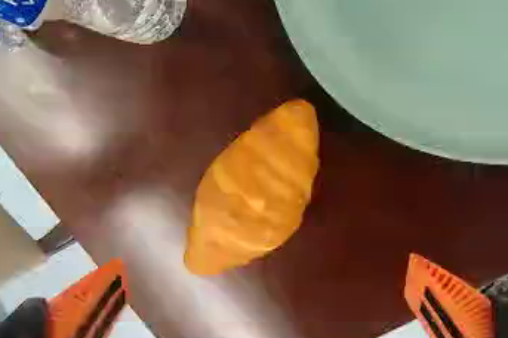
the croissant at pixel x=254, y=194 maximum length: 13.1 centimetres
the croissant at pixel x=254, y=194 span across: 6.6 centimetres
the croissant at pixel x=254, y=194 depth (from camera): 20.5 centimetres
